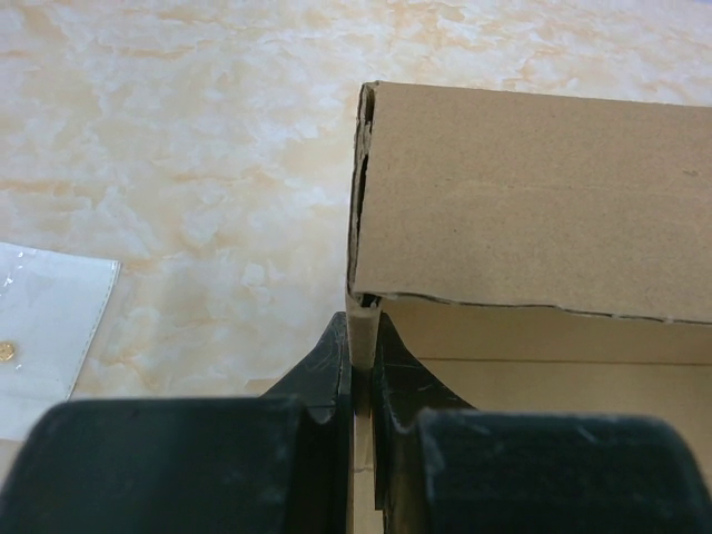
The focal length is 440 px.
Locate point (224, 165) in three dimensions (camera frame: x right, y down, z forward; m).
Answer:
(-0.101, -0.075, 0.317)

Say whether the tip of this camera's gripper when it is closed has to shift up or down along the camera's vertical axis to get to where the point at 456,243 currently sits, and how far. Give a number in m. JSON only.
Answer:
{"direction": "up", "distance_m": 0.024}

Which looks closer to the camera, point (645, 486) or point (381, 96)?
point (645, 486)

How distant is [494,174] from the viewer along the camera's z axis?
8.5cm

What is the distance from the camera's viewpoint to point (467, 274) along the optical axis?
0.074 metres

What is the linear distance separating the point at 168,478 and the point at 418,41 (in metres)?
0.446

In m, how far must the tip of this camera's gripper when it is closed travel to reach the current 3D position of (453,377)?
0.118

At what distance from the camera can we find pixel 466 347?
230mm

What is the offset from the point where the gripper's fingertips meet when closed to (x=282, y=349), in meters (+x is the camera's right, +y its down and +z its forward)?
(-0.049, 0.031, 0.114)

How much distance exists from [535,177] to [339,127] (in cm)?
28.5

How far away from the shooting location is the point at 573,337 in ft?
0.723

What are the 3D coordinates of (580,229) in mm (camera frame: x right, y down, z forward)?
(40, -7, 79)

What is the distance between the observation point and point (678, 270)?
0.076 m

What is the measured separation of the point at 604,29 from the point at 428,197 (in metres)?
0.507

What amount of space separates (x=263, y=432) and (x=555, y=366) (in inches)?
9.85

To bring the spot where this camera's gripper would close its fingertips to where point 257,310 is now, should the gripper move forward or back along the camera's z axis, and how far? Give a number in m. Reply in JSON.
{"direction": "forward", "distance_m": 0.123}

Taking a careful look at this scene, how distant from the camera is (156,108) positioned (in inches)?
13.12

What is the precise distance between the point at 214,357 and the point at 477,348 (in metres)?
0.151

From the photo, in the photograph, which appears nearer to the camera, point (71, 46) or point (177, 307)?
point (177, 307)

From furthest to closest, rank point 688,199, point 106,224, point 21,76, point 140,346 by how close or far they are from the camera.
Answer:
1. point 21,76
2. point 106,224
3. point 140,346
4. point 688,199

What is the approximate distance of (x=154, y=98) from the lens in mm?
337

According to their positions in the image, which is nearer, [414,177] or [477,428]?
[477,428]

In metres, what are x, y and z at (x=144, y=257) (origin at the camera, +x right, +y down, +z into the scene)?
(-0.140, -0.007, 0.278)

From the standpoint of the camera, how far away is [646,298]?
7.3cm

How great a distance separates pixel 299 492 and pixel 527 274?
51 millimetres

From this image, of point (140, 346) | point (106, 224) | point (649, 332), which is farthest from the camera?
point (106, 224)

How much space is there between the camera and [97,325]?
0.254m
